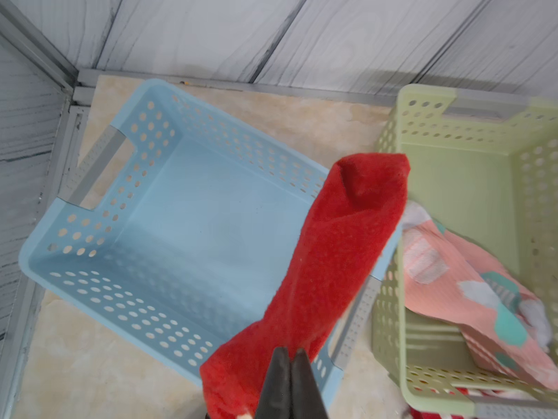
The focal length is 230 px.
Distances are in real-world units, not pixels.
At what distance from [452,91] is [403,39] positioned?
8.5 centimetres

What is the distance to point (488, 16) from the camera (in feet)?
0.83

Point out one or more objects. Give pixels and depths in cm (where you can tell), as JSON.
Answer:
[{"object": "red sock", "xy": [341, 246]}, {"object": "empty blue basket", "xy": [114, 170], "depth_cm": 27.9}]

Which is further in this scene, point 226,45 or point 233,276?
point 226,45

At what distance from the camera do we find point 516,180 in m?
0.31

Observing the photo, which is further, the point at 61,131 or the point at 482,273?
the point at 61,131

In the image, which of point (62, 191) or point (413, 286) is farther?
point (413, 286)

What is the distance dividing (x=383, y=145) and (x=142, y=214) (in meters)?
0.31

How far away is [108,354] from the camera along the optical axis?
0.857 feet

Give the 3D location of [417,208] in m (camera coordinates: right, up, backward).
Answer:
(0.167, 0.000, -0.280)

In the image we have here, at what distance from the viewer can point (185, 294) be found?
0.906 ft

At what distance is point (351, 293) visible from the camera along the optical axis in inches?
3.45

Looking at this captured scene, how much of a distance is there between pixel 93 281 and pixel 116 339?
0.07m

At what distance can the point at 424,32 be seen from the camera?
0.27 metres

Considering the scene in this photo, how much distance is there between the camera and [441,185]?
0.31 m

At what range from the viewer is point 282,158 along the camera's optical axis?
0.25 metres

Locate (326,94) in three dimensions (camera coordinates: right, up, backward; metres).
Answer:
(0.072, 0.158, -0.355)

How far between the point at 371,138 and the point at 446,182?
113mm
